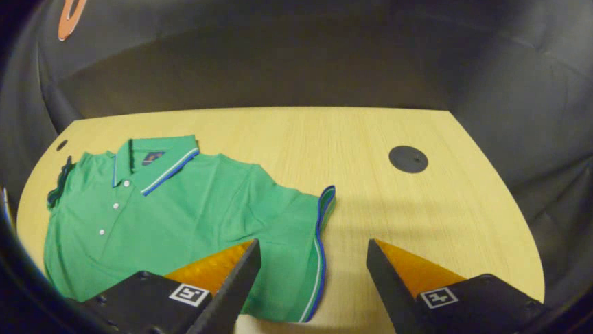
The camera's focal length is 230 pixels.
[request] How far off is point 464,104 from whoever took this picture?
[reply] It's about 30.7 cm away.
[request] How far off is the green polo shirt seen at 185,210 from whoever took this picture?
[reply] It's about 22.3 cm away.
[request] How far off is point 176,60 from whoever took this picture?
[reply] It's about 29.1 cm away.
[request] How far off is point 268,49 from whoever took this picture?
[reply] It's about 27.8 cm away.
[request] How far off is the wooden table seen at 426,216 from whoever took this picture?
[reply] It's about 19.9 cm away.
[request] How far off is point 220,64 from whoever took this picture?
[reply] It's about 30.4 cm away.
